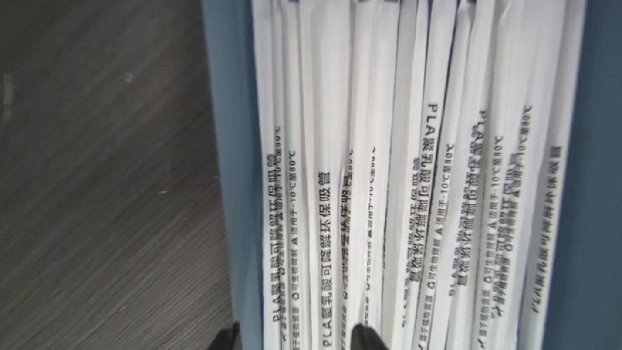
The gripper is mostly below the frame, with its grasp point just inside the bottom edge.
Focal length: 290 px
the straws at pixel (408, 156) alignment move from the gripper's centerline (inches; positive means right and down)	2.4, -1.3
the straws at pixel (408, 156) ahead of fingertips along the approach axis (inches)	3.0
